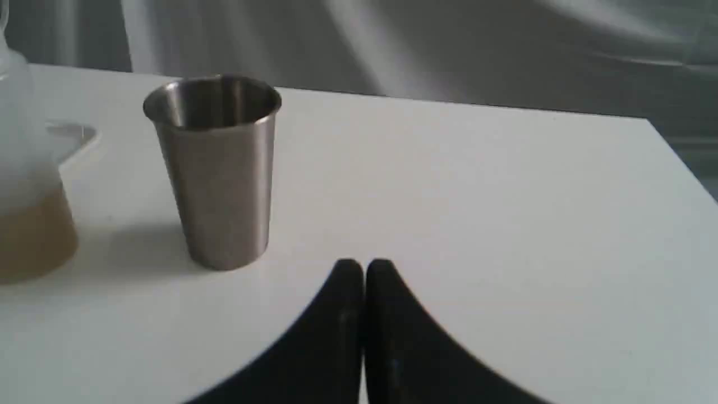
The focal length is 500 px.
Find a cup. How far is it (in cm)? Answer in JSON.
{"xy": [216, 168], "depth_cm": 32.3}
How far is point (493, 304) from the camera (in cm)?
37.3
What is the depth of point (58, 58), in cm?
130.0
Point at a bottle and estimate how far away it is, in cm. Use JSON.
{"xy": [28, 225], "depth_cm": 34.1}
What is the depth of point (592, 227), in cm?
47.0
